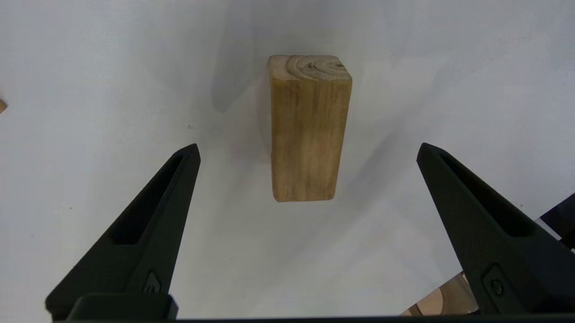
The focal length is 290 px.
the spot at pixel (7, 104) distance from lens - 4.9 inches
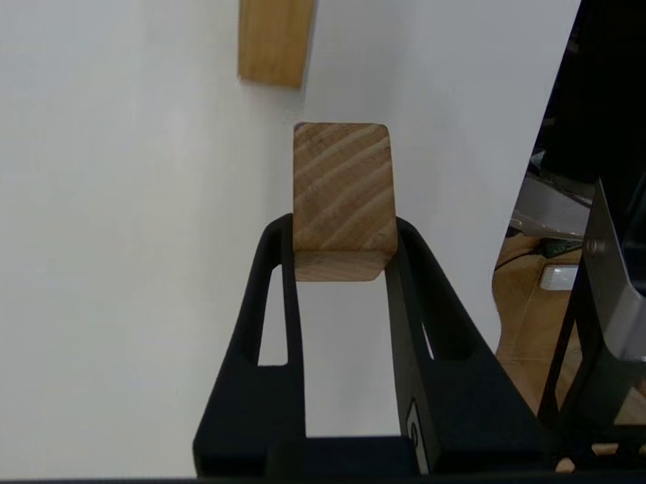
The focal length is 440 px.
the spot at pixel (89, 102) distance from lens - 9.4 inches
